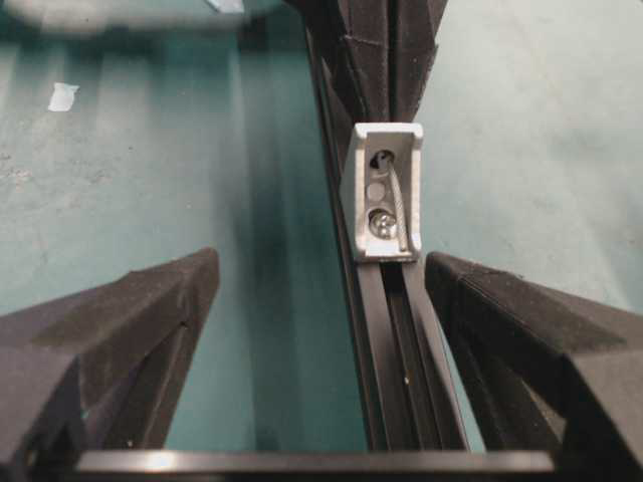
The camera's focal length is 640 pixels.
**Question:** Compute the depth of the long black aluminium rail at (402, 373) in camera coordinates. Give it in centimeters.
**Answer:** Around 16.2 centimeters.

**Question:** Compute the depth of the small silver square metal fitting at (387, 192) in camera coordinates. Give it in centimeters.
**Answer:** Around 18.6 centimeters.

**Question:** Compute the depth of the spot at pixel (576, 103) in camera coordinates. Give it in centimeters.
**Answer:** Around 30.0 centimeters.

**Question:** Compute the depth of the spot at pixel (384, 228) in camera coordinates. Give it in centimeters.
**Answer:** Around 18.2 centimeters.

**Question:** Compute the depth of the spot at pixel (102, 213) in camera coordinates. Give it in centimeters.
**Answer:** Around 22.3 centimeters.

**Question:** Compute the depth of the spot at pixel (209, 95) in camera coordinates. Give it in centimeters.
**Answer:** Around 26.9 centimeters.

